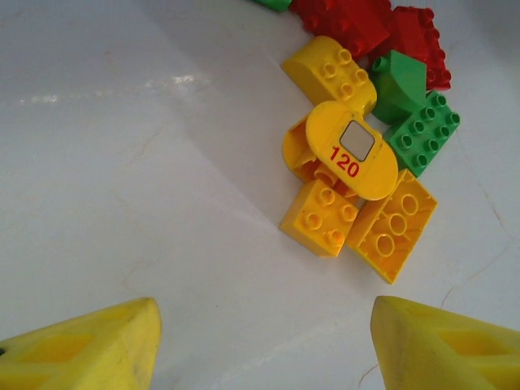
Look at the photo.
Which side of the small green brick seen at (416, 140), right or left as the camera sees it, would you poke so that it slides farther from the orange-yellow brick seen at (318, 219)?
A. left B. right
A

Would you be wrong to say the small green brick seen at (416, 140) is in neither the centre nor the left of the picture?
A. yes B. no
B

